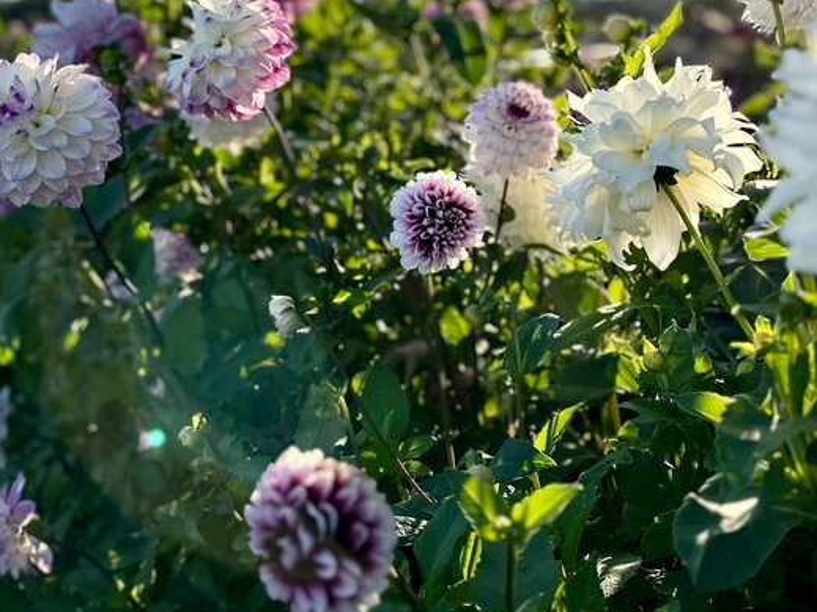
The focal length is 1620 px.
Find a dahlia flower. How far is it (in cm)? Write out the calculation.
Pixel: (650, 161)
Endpoints: (565, 232), (731, 96)
Span in pixels = sqrt((731 - 565)^2 + (232 - 96)^2) = 215 px
True span ≈ 14.1 cm
Depth = focal length * true span / span in pixels = 1620 * 14.1 / 215 = 106.2 cm
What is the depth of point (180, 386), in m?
1.49
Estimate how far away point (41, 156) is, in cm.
121.8
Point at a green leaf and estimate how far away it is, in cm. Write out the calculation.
Pixel: (734, 530)
Endpoints: (680, 559), (794, 497)
Span in pixels = sqrt((794 - 680)^2 + (559 - 497)^2) = 130 px
True span ≈ 7.5 cm
Depth = focal length * true span / span in pixels = 1620 * 7.5 / 130 = 93.5 cm
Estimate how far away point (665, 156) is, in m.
1.04
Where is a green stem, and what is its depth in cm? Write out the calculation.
Pixel: (710, 263)
Endpoints: (668, 184), (753, 343)
Span in pixels = sqrt((753 - 668)^2 + (343 - 184)^2) = 180 px
True span ≈ 11.3 cm
Depth = focal length * true span / span in pixels = 1620 * 11.3 / 180 = 101.7 cm
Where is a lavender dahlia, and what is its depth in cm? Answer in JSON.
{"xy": [36, 131], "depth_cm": 120.9}
